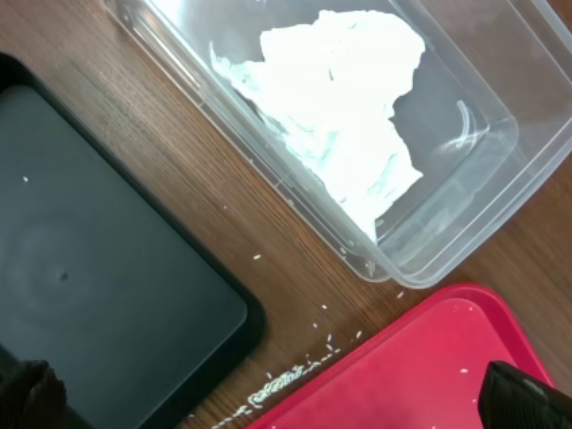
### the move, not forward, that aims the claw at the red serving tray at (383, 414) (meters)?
0.093 right; 0.226 down

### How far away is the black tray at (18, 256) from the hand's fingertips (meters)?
0.291

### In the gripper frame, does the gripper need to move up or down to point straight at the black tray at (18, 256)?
down

